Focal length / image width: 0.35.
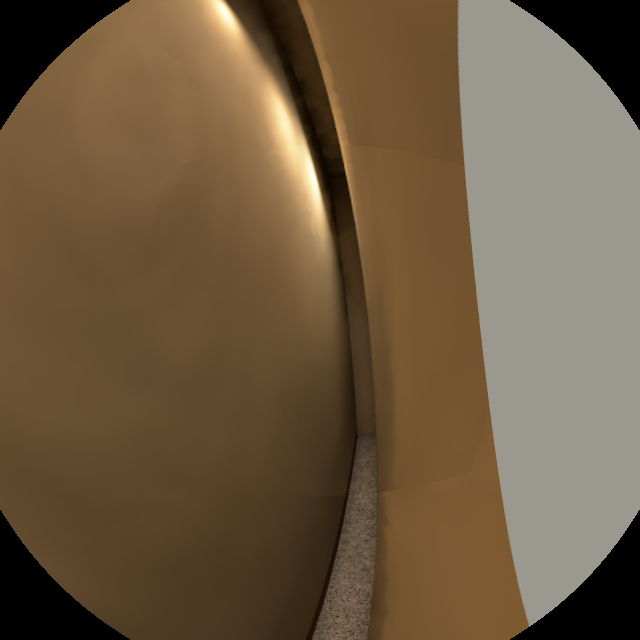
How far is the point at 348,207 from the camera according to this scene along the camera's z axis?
1.774 metres

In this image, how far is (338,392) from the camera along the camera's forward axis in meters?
0.890

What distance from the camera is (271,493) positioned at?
24.1 centimetres

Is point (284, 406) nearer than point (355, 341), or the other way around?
point (284, 406)

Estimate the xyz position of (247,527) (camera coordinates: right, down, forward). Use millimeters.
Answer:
(-83, 238, 169)

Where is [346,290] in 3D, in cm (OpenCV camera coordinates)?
(20.9, -23.2, 174.6)

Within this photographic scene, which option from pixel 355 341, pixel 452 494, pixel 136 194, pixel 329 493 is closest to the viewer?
pixel 452 494

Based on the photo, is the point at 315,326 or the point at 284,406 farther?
the point at 315,326

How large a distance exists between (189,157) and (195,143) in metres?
0.025

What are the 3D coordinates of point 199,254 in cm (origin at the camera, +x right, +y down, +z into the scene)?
(-11.2, -6.1, 18.2)

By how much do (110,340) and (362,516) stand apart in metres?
1.159

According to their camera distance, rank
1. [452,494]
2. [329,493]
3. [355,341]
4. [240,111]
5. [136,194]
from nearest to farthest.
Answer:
[452,494]
[136,194]
[240,111]
[329,493]
[355,341]

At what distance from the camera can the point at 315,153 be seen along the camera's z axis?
1041 millimetres

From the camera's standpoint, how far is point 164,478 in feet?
0.339

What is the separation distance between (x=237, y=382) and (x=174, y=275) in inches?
5.12

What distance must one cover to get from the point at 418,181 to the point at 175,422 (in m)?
0.188

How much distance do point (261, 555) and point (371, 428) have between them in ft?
5.451

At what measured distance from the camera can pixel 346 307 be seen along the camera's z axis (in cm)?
165.8

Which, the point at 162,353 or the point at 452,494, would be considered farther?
the point at 162,353

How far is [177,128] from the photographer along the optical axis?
127 mm

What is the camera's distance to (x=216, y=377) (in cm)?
19.2

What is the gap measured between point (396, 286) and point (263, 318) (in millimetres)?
267

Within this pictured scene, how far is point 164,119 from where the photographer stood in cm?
10.8
